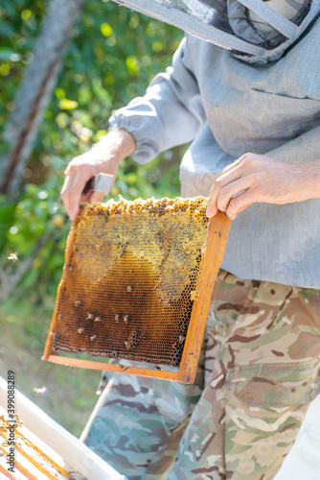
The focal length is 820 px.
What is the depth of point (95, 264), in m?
1.730
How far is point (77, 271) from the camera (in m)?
1.765
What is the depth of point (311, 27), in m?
1.534
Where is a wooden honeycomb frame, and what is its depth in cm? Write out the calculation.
Location: (194, 324)
Edge pixels: (105, 370), (228, 231)
Apparent size = sqrt((228 - 105)^2 + (370 - 231)^2) = 186 px
Real size ≈ 33.0 cm
Depth = focal length * real size / apparent size = 820 * 33.0 / 186 = 145.5 cm
